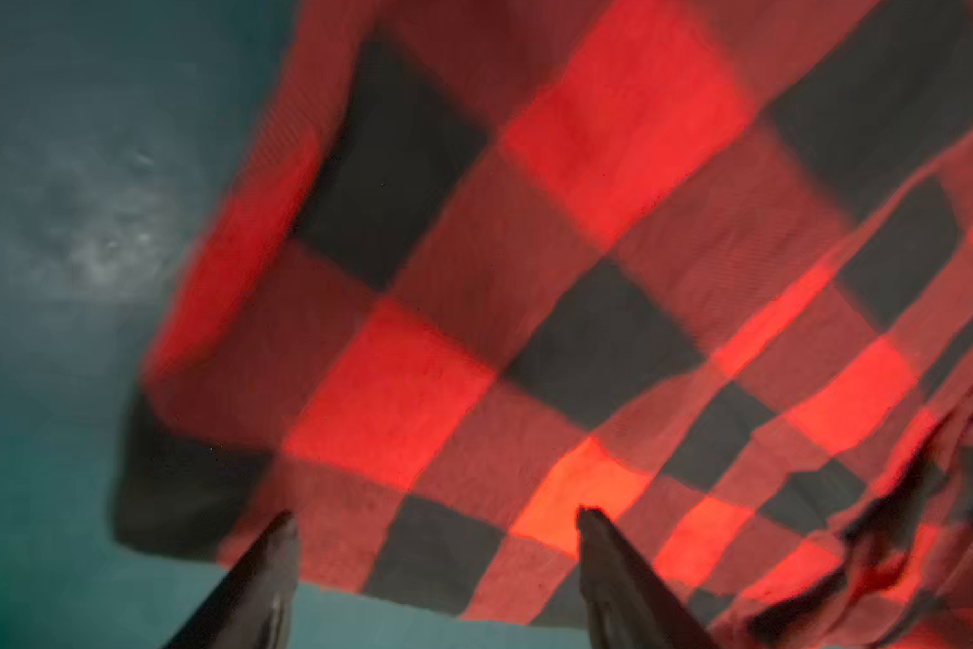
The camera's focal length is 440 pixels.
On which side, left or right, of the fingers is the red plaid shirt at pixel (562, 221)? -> right
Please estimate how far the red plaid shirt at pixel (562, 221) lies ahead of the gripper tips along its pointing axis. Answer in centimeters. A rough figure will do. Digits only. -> 4
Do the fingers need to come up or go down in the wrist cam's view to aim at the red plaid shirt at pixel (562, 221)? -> up
